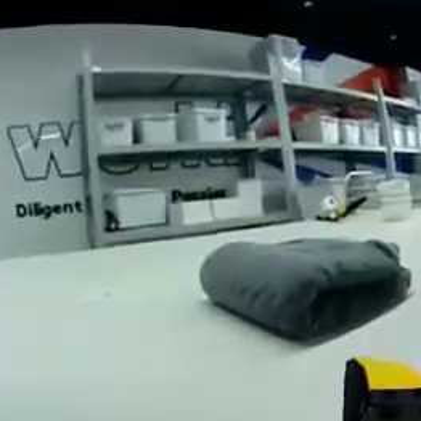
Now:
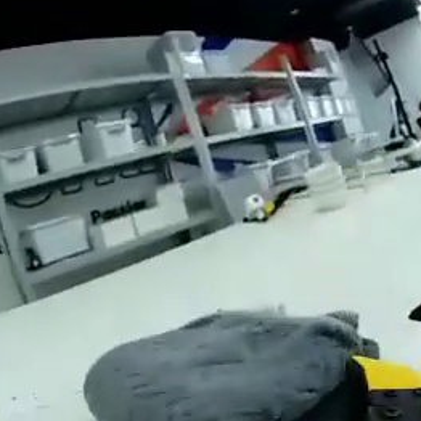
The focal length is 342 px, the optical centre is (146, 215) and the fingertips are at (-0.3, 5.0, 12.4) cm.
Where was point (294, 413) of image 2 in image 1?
[353, 279]
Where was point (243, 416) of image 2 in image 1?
[317, 271]
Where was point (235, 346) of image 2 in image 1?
[313, 247]
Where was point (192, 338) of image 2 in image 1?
[282, 245]
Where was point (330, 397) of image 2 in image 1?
[379, 283]
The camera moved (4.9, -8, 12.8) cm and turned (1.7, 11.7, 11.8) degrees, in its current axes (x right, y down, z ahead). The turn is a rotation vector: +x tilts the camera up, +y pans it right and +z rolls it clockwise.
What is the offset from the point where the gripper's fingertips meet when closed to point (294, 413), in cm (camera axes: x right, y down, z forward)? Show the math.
In image 1: (353, 279)
Lens distortion: too large to triangulate
Depth by eye ≈ 15.1 cm
Right of the camera ≈ 8.1 cm
Down from the camera ≈ 10.9 cm
From the fingertips = (right, down, depth) - fingertips = (8.1, 10.9, 15.1) - (-0.3, 5.0, 12.4) = (8.4, 5.9, 2.7) cm
Would closing now pinch that exact spot? no
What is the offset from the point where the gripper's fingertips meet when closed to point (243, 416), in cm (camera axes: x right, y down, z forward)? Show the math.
In image 1: (317, 271)
Lens distortion: too large to triangulate
Depth by eye ≈ 14.6 cm
Right of the camera ≈ 4.9 cm
Down from the camera ≈ 10.2 cm
From the fingertips = (right, down, depth) - fingertips = (4.9, 10.2, 14.6) - (-0.3, 5.0, 12.4) = (5.2, 5.2, 2.2) cm
Would closing now pinch that exact spot? no
